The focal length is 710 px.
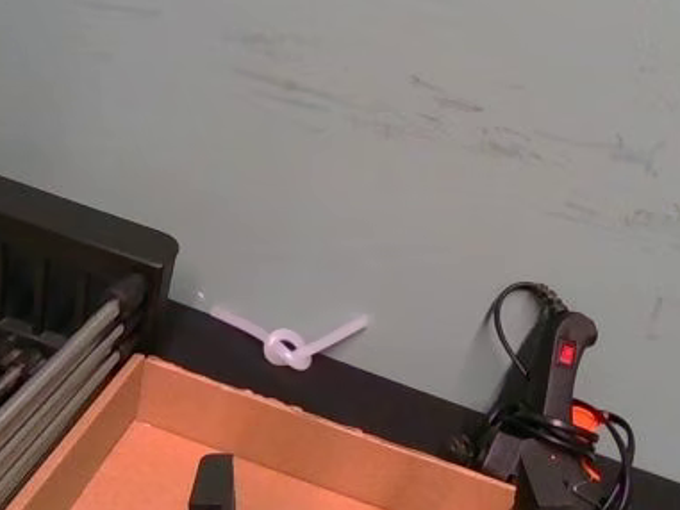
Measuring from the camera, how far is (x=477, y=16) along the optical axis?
34.6 cm

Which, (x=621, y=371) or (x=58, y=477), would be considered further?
(x=621, y=371)

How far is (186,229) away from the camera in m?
0.437

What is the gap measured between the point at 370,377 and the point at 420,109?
0.565 feet

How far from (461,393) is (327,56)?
8.65 inches

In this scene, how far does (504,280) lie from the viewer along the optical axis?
402mm

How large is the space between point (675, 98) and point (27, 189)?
32.6cm

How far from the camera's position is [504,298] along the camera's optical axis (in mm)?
403

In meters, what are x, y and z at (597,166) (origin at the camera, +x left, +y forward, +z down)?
(-0.134, 0.363, -0.046)

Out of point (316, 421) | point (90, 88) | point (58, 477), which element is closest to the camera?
point (58, 477)

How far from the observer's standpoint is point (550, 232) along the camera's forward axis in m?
0.383

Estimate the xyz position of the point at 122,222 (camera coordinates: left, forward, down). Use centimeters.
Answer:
(10.9, 35.3, -1.6)

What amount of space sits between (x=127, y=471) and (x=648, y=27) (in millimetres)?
323

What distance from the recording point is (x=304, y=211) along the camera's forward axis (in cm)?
41.2

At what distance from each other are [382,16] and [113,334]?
203mm

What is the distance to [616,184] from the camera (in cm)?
36.4

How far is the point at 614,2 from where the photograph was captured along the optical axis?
0.329 m

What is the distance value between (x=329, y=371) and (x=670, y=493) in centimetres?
22.1

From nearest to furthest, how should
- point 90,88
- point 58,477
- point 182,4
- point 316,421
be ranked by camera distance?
point 58,477, point 316,421, point 182,4, point 90,88

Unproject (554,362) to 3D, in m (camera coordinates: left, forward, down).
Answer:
(-0.115, 0.374, 0.058)

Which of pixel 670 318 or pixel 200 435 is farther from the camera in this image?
pixel 670 318

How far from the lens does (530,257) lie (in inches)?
15.43
